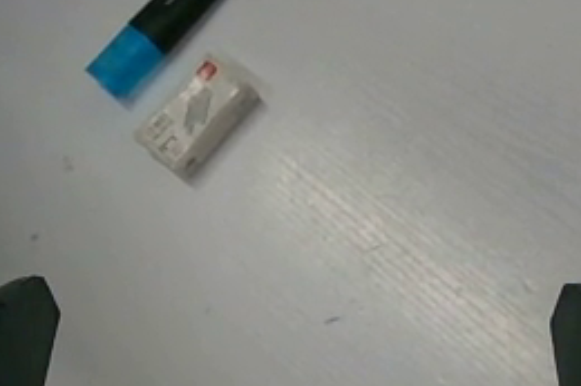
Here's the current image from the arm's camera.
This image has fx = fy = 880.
- Test: the small white eraser at pixel (x=215, y=101) width greater than 0.06 metres?
Options: No | Yes
- No
- Report the depth value at the small white eraser at pixel (x=215, y=101).
Options: 0.10 metres | 0.41 metres | 0.05 metres | 0.20 metres
- 0.41 metres
- Say the depth of the blue-and-black marker at pixel (x=170, y=16).
Options: 0.22 metres | 0.44 metres
- 0.44 metres
